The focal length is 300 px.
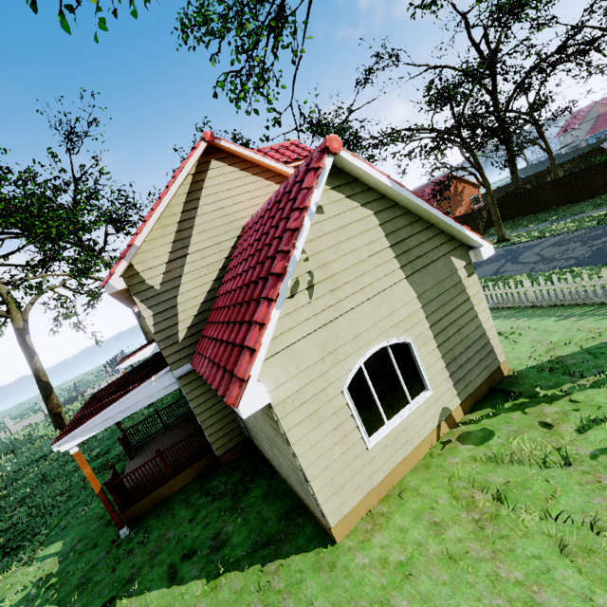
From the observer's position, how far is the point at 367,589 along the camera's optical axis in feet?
14.9

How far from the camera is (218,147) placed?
9852 mm

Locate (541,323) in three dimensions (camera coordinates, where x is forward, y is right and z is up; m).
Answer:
(9.56, 7.49, -0.64)

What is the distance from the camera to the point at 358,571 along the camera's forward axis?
483 cm

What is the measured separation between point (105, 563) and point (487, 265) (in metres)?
21.8

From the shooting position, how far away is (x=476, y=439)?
6.29 m

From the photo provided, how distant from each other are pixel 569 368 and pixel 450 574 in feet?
18.2

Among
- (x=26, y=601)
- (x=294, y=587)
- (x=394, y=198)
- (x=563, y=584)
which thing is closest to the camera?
(x=563, y=584)

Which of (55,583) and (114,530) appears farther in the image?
(114,530)

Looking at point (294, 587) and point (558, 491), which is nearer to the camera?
point (558, 491)

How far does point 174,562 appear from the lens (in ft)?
21.8

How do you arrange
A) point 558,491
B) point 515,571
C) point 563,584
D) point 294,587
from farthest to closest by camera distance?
point 294,587 > point 558,491 > point 515,571 > point 563,584

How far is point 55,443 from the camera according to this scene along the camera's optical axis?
7.66 metres

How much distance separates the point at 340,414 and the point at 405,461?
6.46 ft

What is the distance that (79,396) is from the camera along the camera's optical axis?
3509 centimetres

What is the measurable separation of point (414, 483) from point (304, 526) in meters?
2.35

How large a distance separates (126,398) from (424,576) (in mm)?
7869

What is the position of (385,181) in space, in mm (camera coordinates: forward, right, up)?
(6016, 1626, 2416)

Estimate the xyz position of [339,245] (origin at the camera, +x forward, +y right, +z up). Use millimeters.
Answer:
(5801, 680, 1115)

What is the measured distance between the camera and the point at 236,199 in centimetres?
1006

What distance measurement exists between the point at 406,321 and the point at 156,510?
28.9 feet

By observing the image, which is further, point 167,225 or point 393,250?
point 167,225

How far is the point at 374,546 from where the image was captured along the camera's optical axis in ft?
16.7
